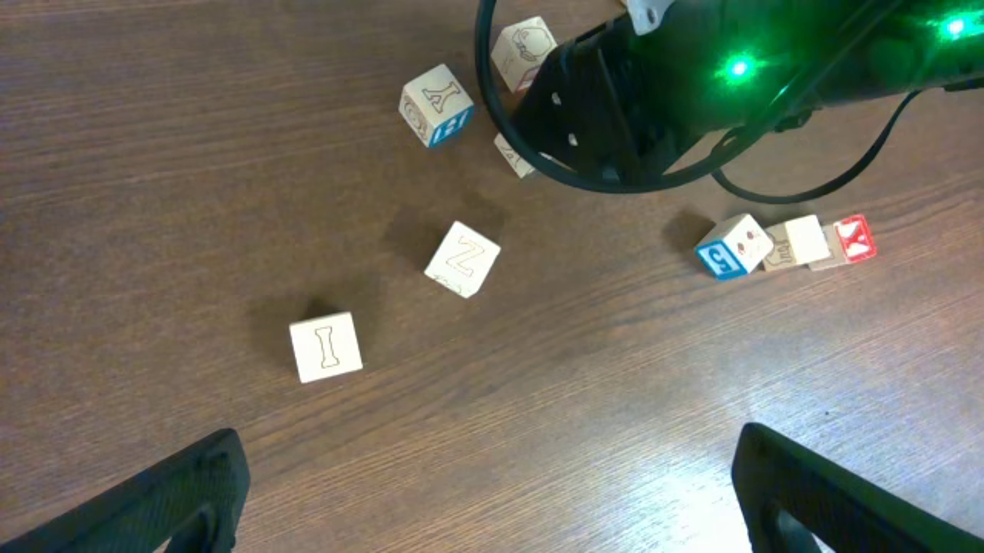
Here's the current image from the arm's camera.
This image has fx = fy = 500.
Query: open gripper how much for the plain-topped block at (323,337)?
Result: ~2.9 cm
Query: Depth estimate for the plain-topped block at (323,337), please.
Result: ~25.0 cm
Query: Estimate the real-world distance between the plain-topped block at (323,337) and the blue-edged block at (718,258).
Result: ~25.5 cm
